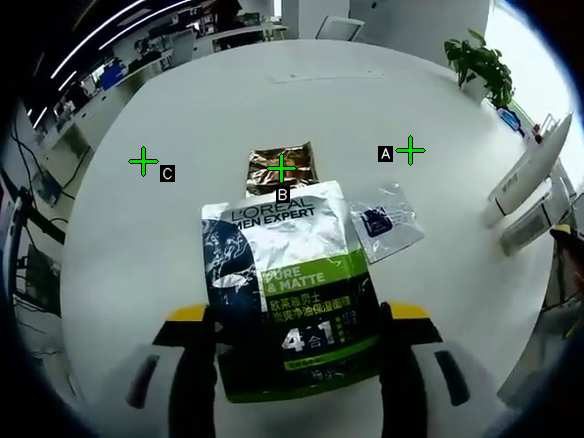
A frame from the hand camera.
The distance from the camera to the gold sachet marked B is 178 millimetres.
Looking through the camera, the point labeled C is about 199 millimetres away.
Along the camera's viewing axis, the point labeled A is 198 millimetres out.
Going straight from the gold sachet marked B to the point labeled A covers 161 millimetres.
